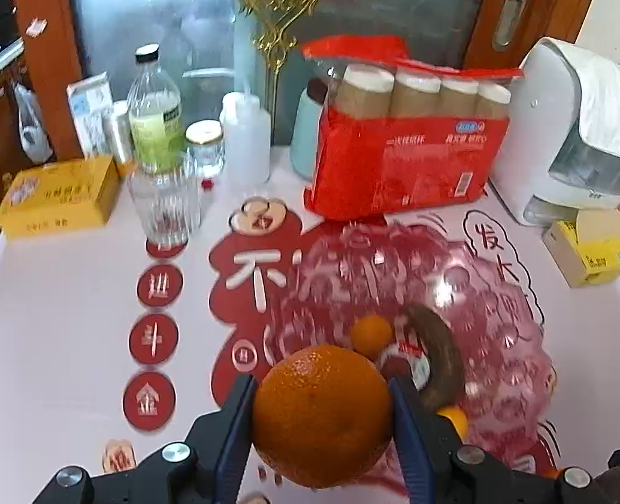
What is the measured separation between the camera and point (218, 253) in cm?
43.4

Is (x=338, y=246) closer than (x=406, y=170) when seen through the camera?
Yes

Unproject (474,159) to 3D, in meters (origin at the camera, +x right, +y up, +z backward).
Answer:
(0.226, 0.133, -0.469)

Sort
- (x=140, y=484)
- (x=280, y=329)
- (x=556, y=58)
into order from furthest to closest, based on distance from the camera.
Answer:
1. (x=556, y=58)
2. (x=280, y=329)
3. (x=140, y=484)

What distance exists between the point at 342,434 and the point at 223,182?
469 millimetres

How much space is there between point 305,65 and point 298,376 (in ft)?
1.718

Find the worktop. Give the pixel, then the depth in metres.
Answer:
(38, 340), 0.330 metres

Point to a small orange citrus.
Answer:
(371,332)

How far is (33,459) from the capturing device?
24.5cm

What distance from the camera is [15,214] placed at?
1.292 feet

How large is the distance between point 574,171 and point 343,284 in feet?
1.301

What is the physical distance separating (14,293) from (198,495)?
0.467 metres

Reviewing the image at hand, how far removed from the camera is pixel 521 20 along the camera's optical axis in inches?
17.29

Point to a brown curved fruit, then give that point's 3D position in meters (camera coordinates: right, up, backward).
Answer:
(434, 358), at (0.124, -0.104, -0.342)

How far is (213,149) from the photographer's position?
489 mm

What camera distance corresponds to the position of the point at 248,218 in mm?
475

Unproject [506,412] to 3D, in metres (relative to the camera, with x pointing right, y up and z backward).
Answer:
(0.186, -0.147, -0.287)

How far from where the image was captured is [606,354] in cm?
38.8

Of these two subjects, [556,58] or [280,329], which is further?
[556,58]

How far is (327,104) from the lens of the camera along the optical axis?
0.386 meters
